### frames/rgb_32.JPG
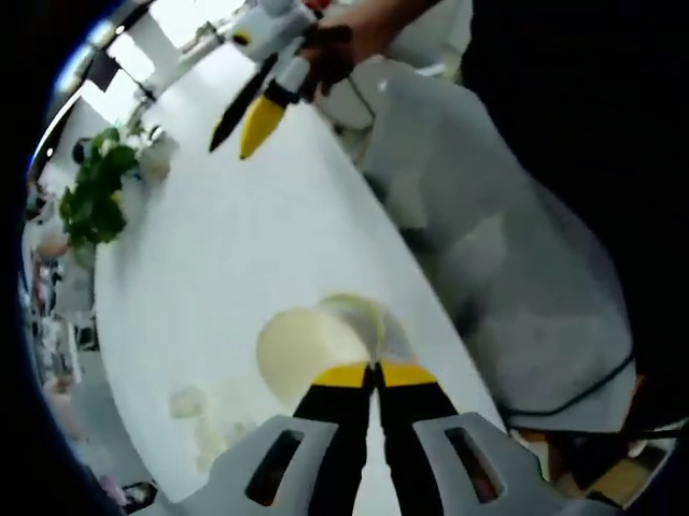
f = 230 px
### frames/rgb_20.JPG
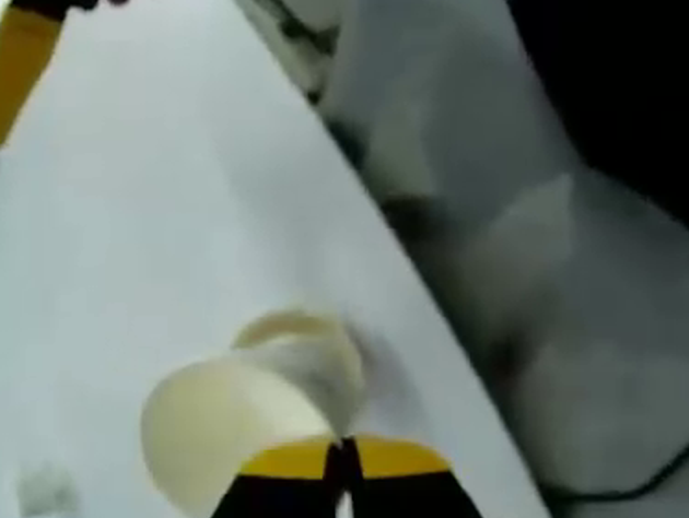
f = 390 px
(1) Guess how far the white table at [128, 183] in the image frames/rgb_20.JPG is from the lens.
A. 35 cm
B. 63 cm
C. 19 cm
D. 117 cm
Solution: A.
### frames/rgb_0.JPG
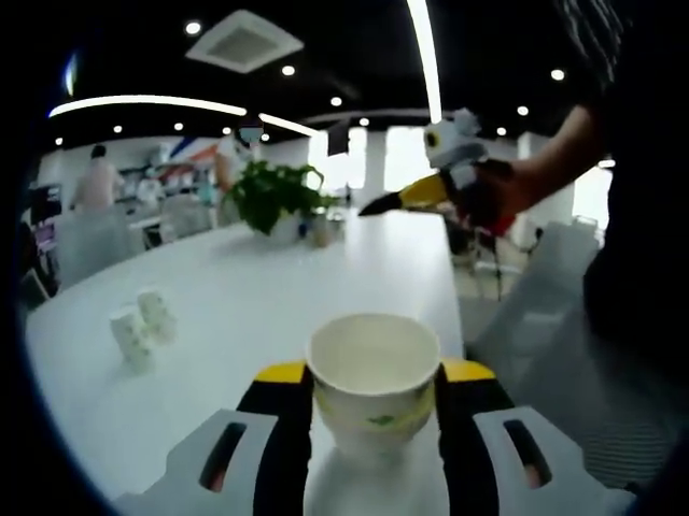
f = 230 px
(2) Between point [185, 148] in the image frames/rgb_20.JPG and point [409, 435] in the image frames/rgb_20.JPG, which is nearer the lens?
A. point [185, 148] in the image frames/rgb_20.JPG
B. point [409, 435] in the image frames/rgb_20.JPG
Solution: B.
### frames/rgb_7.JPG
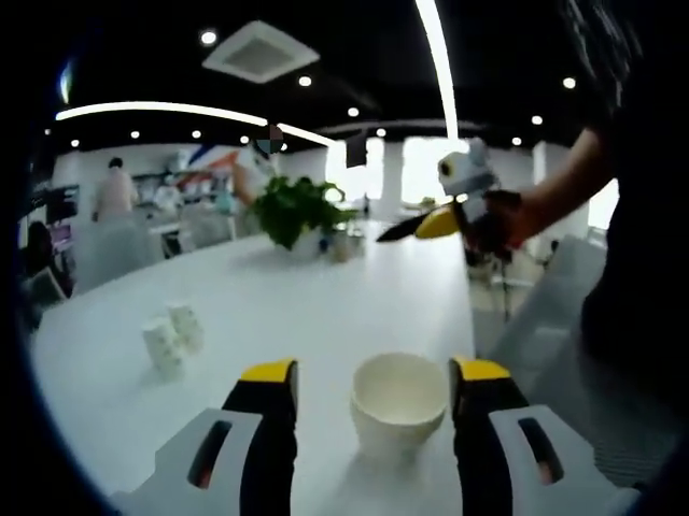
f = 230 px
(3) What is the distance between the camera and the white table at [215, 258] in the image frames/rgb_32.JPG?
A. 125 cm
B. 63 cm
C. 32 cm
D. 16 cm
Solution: C.
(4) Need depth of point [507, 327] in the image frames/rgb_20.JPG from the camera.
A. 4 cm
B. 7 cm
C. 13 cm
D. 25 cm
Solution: D.
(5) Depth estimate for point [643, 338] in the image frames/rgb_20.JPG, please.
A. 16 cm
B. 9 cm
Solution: A.
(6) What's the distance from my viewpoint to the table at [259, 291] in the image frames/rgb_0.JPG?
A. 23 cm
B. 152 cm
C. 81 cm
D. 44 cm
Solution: D.
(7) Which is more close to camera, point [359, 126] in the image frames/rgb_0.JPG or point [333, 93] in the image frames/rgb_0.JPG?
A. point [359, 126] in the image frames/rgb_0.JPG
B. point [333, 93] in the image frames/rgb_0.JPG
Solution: B.
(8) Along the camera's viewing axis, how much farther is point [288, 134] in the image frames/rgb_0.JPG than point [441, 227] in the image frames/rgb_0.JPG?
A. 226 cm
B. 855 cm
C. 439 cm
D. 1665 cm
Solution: C.
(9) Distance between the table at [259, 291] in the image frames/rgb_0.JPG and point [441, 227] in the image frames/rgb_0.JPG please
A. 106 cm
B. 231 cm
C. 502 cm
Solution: A.
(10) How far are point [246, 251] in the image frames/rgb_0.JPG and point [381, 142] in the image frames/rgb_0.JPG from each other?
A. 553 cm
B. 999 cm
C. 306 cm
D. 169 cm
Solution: A.
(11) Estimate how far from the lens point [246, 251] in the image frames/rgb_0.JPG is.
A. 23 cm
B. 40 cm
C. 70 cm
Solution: C.
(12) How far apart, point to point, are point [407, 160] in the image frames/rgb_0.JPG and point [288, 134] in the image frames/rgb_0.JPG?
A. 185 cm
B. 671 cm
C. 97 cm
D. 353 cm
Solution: D.
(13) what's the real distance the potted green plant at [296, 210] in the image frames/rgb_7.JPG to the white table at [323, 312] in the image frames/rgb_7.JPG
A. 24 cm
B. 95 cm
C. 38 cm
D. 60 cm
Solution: C.
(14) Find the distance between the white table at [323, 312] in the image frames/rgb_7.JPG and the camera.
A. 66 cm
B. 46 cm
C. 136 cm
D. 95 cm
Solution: B.
